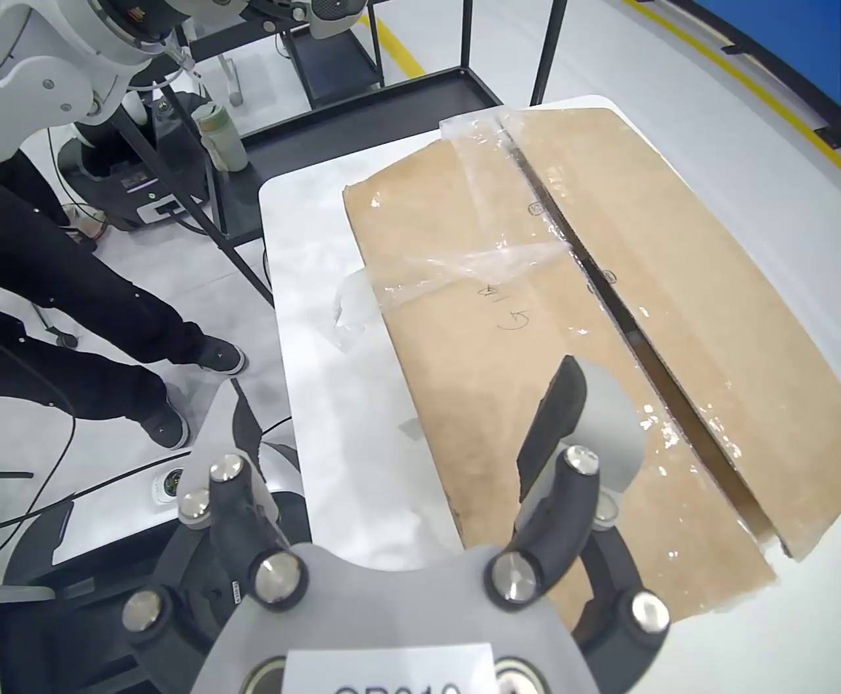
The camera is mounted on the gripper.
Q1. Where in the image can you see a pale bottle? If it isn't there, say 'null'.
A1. 220,140

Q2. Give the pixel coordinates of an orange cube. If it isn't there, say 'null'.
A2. null

